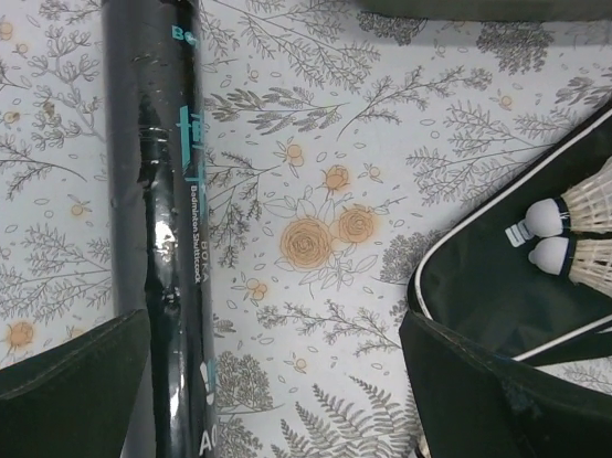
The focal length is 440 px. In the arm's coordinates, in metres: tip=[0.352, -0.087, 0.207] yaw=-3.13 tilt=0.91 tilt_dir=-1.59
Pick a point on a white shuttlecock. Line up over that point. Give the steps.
White shuttlecock: at (601, 204)
Where the gripper would land: (271, 300)
Gap right in the image ≈ 0.216 m
Gap up in the image ≈ 0.066 m
Image right, in the arm's axes = (cos(yaw), sin(yaw)) = (cos(-3.13), sin(-3.13)) = (-1.000, -0.012)
Image up, in the arm's axes = (-sin(yaw), cos(yaw)) = (0.012, -1.000)
Move = gap right × image right + gap up × image up = 0.216 × (-1.000, -0.012) + 0.066 × (0.012, -1.000) = (-0.215, -0.069) m
Goal = tip + move = (0.352, -0.087) + (-0.215, -0.069) = (0.137, -0.156) m
Distance to move = √((-0.215)² + (-0.069)²) = 0.226 m
Lined up before the move (within 0.02 m)? 0.226 ≥ 0.02, so no
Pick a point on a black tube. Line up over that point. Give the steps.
Black tube: at (154, 94)
Where the gripper would land: (271, 300)
Gap right in the image ≈ -0.075 m
Gap up in the image ≈ 0.132 m
Image right, in the arm's axes = (cos(yaw), sin(yaw)) = (cos(-3.13), sin(-3.13)) = (-1.000, -0.012)
Image up, in the arm's axes = (-sin(yaw), cos(yaw)) = (0.012, -1.000)
Move = gap right × image right + gap up × image up = -0.075 × (-1.000, -0.012) + 0.132 × (0.012, -1.000) = (0.077, -0.131) m
Goal = tip + move = (0.352, -0.087) + (0.077, -0.131) = (0.429, -0.218) m
Distance to move = √(0.077² + (-0.131)²) = 0.152 m
Lined up before the move (within 0.02 m)? 0.152 ≥ 0.02, so no
